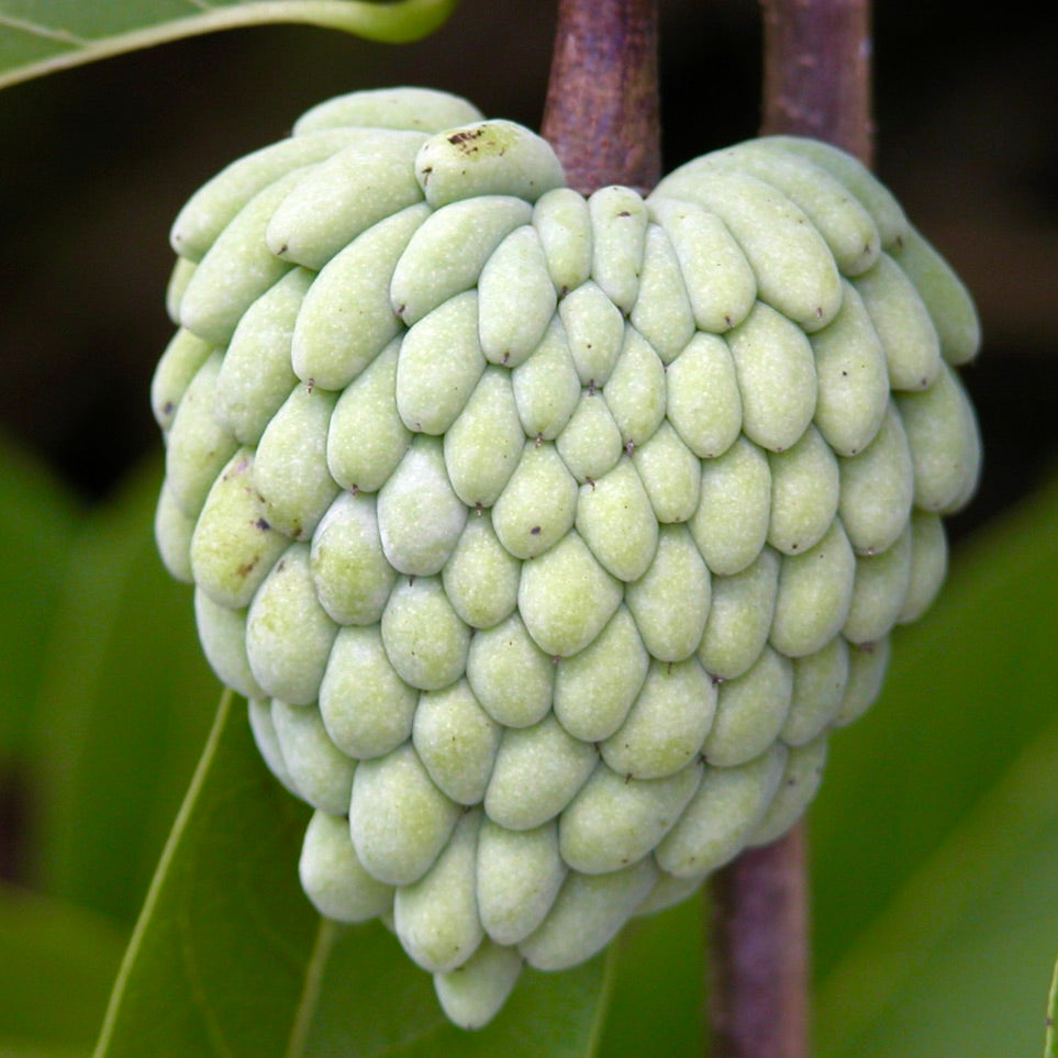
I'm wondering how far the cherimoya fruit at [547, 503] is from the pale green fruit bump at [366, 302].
2.9 cm
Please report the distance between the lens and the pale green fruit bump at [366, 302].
23.6 cm
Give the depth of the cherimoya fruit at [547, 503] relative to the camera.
23.2 cm
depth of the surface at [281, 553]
24.5 cm
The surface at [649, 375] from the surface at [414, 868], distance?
6.0 cm
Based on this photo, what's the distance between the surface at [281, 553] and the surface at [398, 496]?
1.8 cm
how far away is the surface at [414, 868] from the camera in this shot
24.6 cm
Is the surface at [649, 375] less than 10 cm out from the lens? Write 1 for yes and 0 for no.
0
